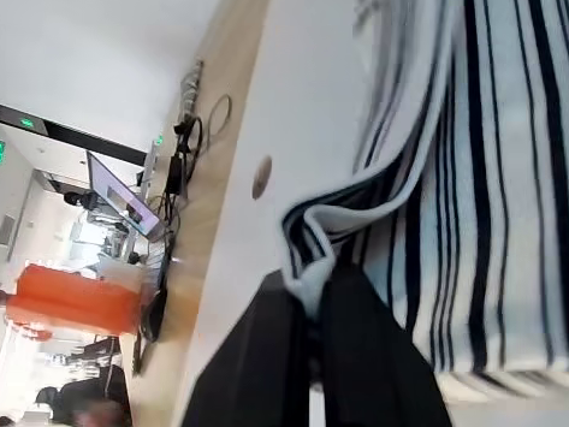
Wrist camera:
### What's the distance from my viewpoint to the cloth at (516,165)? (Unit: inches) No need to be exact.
6 in, roughly.

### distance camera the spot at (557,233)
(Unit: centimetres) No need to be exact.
I'd say 14 cm.

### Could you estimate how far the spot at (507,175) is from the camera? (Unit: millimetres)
156 mm.

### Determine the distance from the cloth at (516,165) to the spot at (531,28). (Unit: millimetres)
Best guess: 63 mm.

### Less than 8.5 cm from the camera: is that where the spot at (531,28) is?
No.

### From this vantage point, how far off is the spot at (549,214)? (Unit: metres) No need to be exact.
About 0.14 m from the camera.

